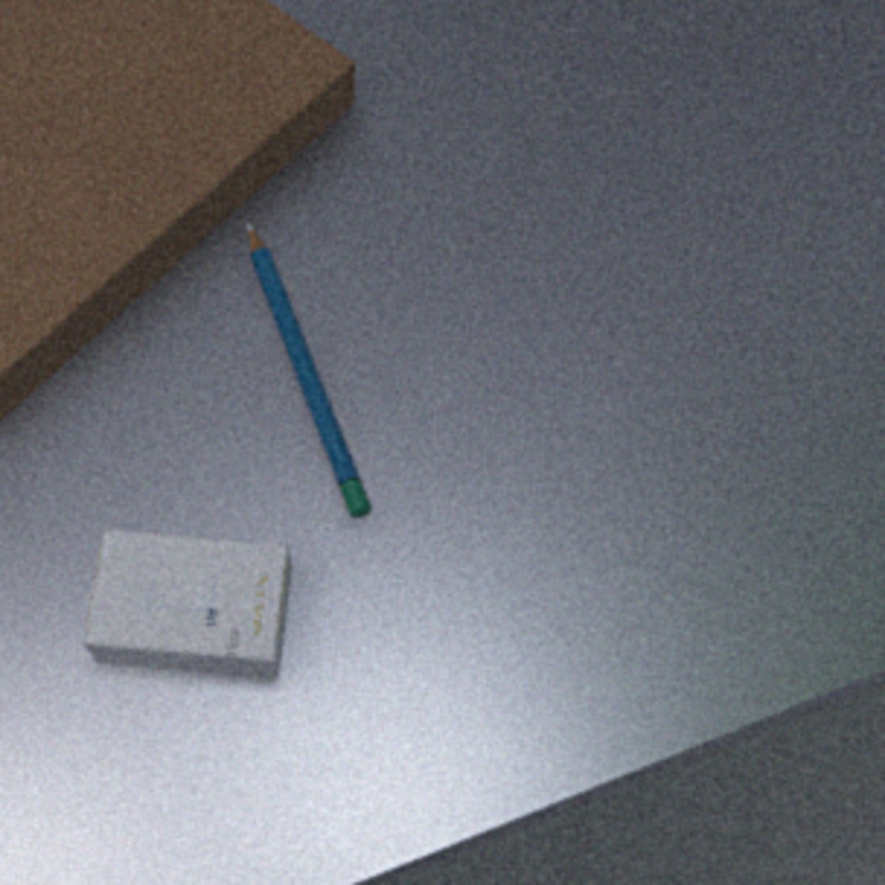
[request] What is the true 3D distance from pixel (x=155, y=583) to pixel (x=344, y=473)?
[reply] 3 inches.
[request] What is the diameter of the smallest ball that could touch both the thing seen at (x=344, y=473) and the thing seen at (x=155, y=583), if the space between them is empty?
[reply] 1 inch.
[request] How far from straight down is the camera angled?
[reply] 24 deg.
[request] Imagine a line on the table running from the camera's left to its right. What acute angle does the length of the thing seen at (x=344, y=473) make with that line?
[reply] 68 deg.
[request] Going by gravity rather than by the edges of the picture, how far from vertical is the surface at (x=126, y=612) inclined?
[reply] 90 deg.
